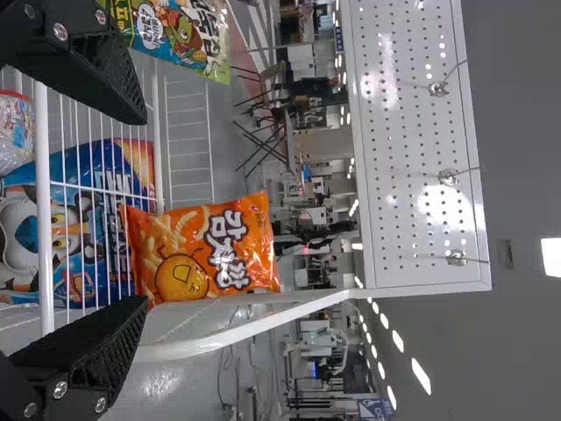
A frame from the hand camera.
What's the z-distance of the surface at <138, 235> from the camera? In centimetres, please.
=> 50.1 centimetres
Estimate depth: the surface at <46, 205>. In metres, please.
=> 0.356 metres
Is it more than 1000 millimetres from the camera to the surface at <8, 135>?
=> No
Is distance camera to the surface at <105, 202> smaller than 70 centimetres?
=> Yes
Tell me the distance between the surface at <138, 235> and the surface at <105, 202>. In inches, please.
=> 3.5 inches
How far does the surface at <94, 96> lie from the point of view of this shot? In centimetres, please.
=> 12.8 centimetres
